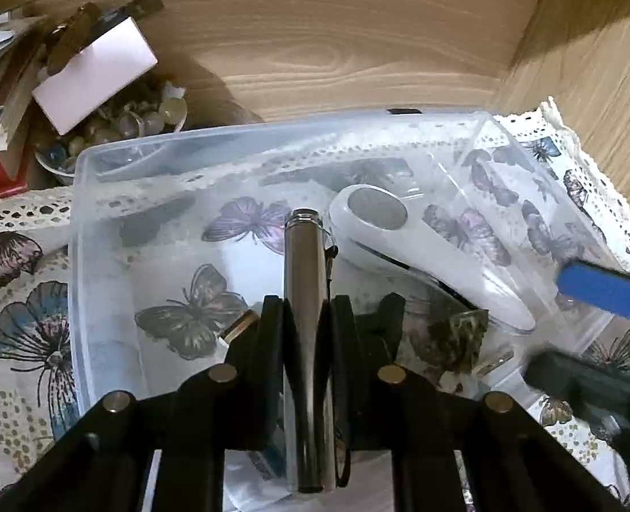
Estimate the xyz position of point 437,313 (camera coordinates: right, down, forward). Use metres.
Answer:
(0.073, 0.035, 0.198)

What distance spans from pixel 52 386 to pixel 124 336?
0.048 metres

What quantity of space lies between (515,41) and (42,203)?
20.08 inches

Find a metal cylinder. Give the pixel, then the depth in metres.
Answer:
(305,283), 0.120 metres

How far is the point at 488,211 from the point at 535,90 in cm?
22.9

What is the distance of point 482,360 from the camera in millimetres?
184

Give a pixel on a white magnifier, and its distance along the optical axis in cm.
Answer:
[399, 243], 18.0 cm

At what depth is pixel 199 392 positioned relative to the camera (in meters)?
0.073

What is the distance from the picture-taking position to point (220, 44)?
0.749ft

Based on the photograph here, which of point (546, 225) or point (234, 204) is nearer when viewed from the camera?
point (234, 204)

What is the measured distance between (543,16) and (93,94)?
473 millimetres

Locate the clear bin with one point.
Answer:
(92, 249)

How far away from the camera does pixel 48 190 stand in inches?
5.69

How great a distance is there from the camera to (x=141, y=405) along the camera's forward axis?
2.82 inches

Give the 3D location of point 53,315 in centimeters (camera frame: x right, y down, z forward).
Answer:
(-13.3, 3.5, 14.2)

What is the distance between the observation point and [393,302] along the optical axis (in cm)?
18.9

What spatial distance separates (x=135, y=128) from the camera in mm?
176

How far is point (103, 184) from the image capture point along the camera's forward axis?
138mm

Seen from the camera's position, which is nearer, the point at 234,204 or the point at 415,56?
the point at 234,204

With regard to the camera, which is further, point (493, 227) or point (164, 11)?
point (493, 227)
